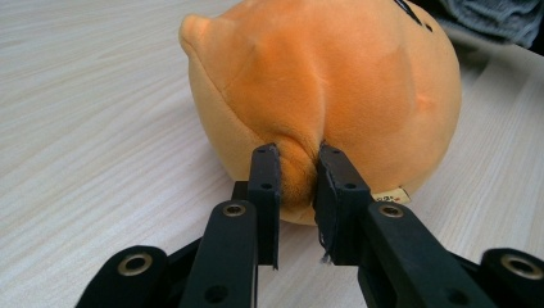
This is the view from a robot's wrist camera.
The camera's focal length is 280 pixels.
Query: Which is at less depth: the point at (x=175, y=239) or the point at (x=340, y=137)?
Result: point at (x=340, y=137)
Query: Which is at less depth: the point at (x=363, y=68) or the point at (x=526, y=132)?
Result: point at (x=363, y=68)
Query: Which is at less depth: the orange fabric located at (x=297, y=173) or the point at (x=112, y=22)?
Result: orange fabric located at (x=297, y=173)
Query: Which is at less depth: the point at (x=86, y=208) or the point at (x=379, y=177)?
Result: point at (x=379, y=177)
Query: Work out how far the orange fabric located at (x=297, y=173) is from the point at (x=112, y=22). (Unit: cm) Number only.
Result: 27.5
